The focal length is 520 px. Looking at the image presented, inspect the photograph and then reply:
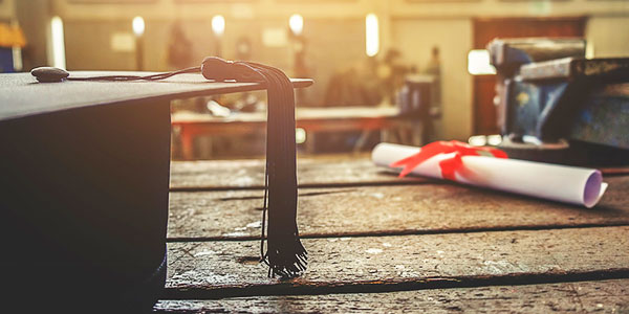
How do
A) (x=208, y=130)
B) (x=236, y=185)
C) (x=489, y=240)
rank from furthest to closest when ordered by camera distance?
(x=208, y=130) > (x=236, y=185) > (x=489, y=240)

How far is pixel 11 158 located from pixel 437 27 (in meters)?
6.96

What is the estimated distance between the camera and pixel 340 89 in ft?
21.6

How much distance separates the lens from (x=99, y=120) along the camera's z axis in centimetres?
43

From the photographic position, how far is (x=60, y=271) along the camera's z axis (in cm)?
40

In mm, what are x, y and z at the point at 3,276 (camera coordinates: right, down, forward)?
(-217, 84, 365)

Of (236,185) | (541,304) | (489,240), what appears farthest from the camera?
(236,185)

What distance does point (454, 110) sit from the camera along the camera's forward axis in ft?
23.1

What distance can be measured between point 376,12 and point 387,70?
800 millimetres

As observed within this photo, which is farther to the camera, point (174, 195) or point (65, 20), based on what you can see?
point (65, 20)

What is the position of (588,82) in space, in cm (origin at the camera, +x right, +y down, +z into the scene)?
(69, -19, 131)

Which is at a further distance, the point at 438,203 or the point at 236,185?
the point at 236,185

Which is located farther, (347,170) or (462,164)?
(347,170)

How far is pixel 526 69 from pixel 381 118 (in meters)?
1.95

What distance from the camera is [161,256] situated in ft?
1.69

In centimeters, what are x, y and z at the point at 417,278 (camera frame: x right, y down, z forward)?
(10, 12, 51)

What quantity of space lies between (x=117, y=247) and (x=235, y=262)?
0.52 feet

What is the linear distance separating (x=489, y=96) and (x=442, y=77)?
706 millimetres

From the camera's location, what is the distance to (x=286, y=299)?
1.56ft

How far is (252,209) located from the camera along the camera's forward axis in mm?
853

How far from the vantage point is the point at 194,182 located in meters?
1.13

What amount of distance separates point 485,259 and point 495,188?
1.32 ft

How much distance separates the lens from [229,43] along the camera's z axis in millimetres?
6609
